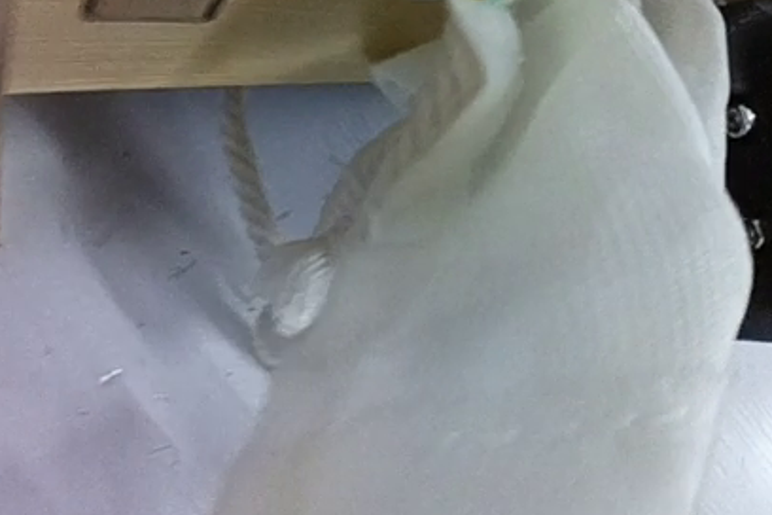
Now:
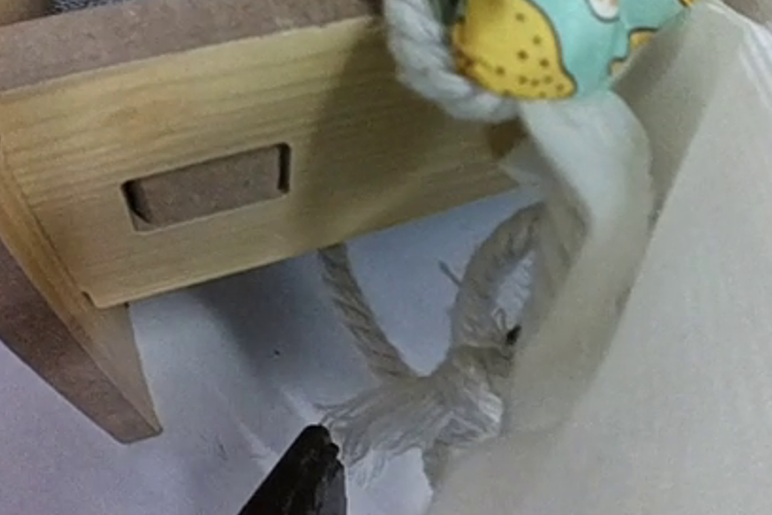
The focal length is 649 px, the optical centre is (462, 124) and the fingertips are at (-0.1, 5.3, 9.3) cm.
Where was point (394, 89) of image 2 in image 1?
out of view
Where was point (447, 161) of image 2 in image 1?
[339, 44]
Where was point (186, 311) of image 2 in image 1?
[40, 142]
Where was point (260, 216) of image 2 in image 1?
[177, 37]
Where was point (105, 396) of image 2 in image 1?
out of view
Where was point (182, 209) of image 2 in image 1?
[127, 8]
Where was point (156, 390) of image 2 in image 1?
[4, 206]
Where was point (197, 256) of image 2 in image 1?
[107, 62]
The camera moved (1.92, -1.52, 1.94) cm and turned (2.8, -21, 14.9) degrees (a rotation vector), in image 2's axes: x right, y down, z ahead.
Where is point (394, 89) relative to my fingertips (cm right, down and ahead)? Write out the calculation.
Match in image 1: out of view, so can't triangulate
Depth ≈ 8.0 cm
Right of the camera = (x - centre x) × depth / focal length = (394 - 462) × 8.0 / 649 = -0.8 cm
Down from the camera = (y - centre y) × depth / focal length = (89 - 124) × 8.0 / 649 = -0.4 cm
From the fingertips = (right, down, depth) - fingertips = (-0.8, -0.4, 8.0) - (-0.1, 5.3, 9.3) = (-0.7, -5.7, -1.3) cm
Would the fingertips close on that exact spot? no
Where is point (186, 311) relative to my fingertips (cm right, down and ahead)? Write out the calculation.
Match in image 1: (40, 142)
Lens distortion: too large to triangulate
Depth ≈ 13.6 cm
Right of the camera ≈ -6.4 cm
Down from the camera ≈ 4.3 cm
From the fingertips = (right, down, depth) - fingertips = (-6.4, 4.3, 13.6) - (-0.1, 5.3, 9.3) = (-6.3, -1.0, 4.3) cm
Would the fingertips close on that exact spot? no
